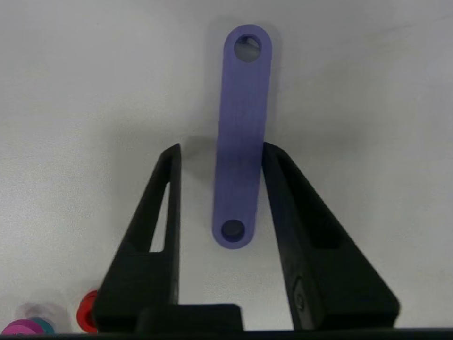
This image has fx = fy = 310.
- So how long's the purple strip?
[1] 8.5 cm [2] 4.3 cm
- [1]
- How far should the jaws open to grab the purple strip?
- 1.7 cm
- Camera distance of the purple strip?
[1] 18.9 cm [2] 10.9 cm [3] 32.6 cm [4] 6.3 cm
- [2]
